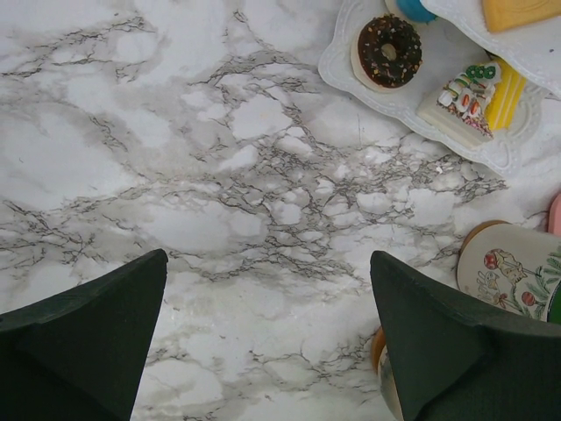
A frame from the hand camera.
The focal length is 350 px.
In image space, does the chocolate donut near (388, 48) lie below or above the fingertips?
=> In the photo, the chocolate donut near (388, 48) is above the fingertips.
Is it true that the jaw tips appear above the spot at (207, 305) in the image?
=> Yes.
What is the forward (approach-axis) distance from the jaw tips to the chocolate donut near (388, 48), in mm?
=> Roughly 249 mm ahead of the tips.
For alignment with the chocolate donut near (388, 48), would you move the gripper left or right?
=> Hmm, right.
